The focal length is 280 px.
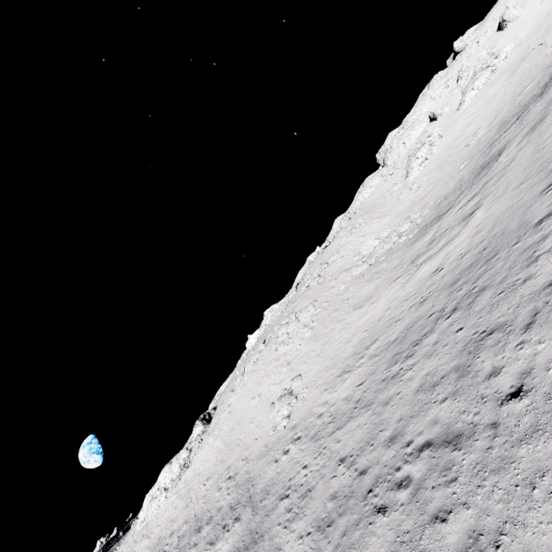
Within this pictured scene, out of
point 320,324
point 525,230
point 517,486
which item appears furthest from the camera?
point 320,324

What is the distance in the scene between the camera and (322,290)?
119 feet

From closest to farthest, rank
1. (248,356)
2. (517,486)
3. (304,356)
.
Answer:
1. (517,486)
2. (304,356)
3. (248,356)

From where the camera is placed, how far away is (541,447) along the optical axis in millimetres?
5754

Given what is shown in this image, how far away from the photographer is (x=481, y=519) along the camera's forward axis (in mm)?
5762

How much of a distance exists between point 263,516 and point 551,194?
69.3ft

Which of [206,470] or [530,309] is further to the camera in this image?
[206,470]

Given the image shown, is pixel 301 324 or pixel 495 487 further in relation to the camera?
pixel 301 324

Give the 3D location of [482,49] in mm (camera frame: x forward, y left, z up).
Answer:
(50031, -37445, 41041)

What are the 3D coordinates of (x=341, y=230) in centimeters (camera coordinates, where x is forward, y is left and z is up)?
(5525, -1304, 906)

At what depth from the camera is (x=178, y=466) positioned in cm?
3416

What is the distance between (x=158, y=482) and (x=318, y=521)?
31798 millimetres

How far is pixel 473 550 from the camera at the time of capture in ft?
18.0

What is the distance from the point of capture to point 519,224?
12.9 metres

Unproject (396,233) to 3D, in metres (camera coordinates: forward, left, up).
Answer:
(31.80, -13.86, 4.92)

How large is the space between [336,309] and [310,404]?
1123 centimetres

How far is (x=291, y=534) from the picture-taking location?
11453 mm

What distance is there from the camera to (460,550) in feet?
18.7

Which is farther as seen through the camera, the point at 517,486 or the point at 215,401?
the point at 215,401

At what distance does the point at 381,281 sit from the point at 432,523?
68.6 ft

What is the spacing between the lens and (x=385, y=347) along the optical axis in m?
16.4

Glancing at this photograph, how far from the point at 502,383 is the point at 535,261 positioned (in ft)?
17.6

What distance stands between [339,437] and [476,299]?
9074 millimetres
